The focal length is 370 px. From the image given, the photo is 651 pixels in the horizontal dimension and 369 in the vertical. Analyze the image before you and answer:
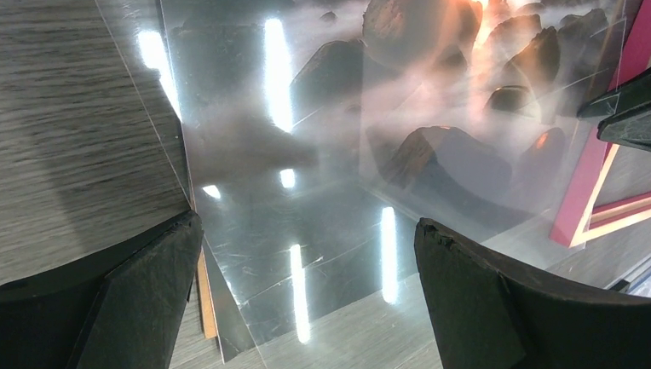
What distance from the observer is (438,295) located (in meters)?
0.120

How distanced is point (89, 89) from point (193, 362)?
13.8cm

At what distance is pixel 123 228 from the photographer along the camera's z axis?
0.139 metres

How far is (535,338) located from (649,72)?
0.297m

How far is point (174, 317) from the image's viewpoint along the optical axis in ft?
0.402

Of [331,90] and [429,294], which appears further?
[331,90]

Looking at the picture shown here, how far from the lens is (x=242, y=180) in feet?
0.510

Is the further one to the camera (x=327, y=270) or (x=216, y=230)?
(x=327, y=270)

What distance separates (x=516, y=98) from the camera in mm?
240

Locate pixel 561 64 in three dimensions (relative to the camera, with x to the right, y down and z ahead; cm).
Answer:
(16.2, -8.2, 25.4)

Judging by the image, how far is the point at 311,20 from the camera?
0.462 feet

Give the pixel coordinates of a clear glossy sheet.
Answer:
(309,253)

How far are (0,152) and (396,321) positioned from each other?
247mm

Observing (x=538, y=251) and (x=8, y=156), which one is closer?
(x=8, y=156)

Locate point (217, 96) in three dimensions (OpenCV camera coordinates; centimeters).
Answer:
(-4.1, -3.3, 13.7)

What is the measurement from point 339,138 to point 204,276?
8.9cm

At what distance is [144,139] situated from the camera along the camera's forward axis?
13.0cm

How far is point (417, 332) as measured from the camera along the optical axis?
294 millimetres
